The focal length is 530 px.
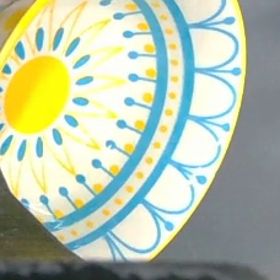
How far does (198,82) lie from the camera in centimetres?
21.2

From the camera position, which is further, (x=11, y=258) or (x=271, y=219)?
(x=271, y=219)

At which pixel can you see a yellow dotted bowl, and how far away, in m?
(113, 91), 0.213 m

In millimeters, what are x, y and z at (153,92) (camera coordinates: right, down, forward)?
(5, -19, 216)

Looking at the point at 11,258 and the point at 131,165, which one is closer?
the point at 11,258

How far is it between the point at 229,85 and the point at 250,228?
0.490 m

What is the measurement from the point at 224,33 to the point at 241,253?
0.493 metres

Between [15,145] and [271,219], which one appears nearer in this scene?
[15,145]

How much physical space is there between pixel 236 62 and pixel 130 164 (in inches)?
2.19

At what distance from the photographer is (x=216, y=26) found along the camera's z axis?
197 millimetres

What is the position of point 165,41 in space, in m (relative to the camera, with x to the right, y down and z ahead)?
(0.009, -0.037, 0.205)

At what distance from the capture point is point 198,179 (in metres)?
0.217

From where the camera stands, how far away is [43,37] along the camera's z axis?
186 millimetres

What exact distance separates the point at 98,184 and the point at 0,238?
0.137 m

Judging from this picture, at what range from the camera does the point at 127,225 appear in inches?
8.43

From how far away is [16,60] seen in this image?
18.3 cm

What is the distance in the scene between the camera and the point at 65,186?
0.213 metres

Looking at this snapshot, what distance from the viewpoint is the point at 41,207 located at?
0.207m
